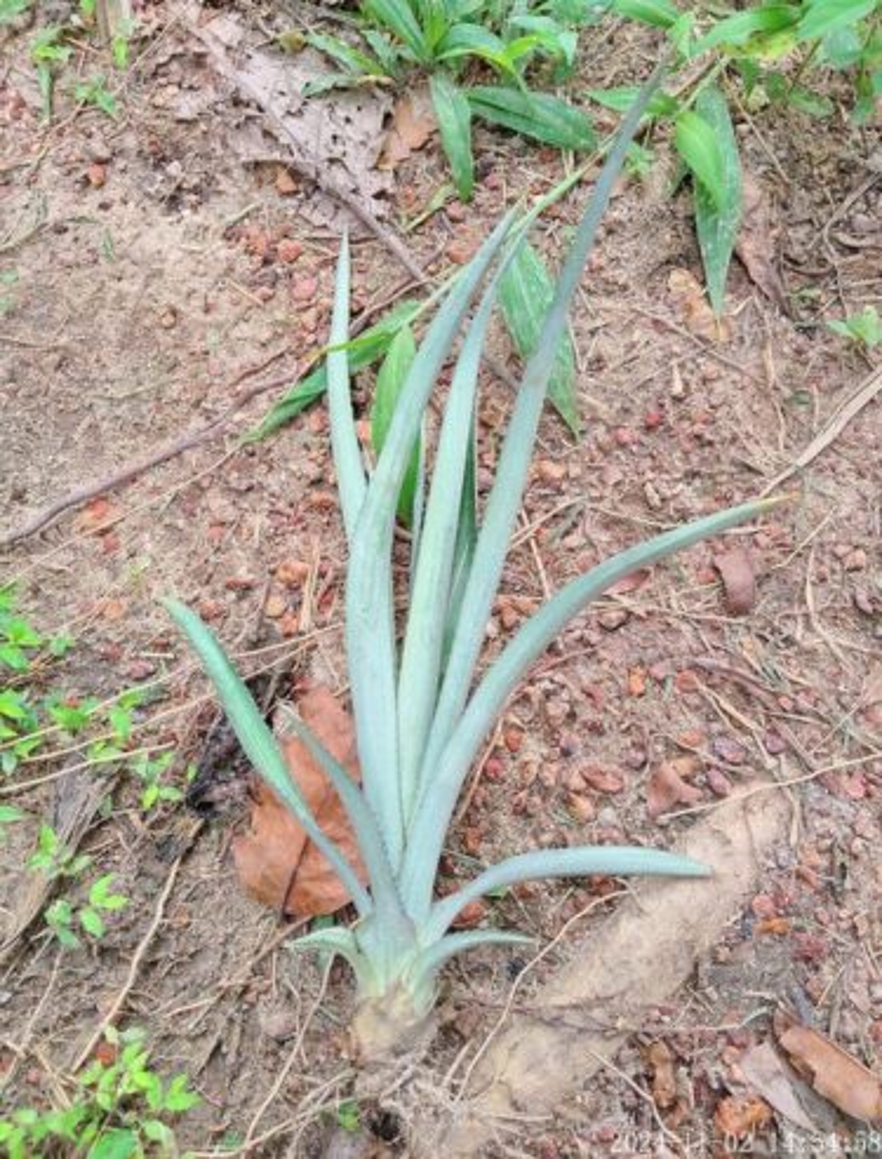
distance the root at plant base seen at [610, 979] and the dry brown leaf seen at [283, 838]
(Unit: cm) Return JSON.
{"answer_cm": 18}

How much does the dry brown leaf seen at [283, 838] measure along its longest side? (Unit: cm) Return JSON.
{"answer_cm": 12}

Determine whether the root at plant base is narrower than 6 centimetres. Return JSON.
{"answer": true}

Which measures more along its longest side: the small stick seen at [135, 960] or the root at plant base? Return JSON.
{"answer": "root at plant base"}

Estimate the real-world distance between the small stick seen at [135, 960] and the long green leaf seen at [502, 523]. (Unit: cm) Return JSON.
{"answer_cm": 29}

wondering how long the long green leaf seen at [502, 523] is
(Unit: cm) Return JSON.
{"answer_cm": 43}

